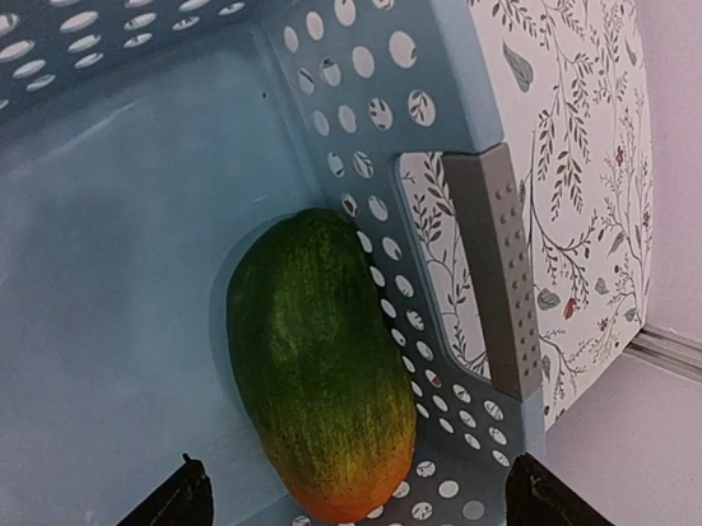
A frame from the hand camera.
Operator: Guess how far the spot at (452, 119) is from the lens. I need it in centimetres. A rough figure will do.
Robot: 9 centimetres
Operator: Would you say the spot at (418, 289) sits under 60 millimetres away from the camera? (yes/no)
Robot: no
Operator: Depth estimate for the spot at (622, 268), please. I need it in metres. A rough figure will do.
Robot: 0.33 metres
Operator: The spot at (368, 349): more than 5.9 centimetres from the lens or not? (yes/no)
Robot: yes
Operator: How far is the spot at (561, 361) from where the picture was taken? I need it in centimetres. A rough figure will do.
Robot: 30 centimetres
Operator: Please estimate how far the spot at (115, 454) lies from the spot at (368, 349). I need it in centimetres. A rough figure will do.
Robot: 11 centimetres
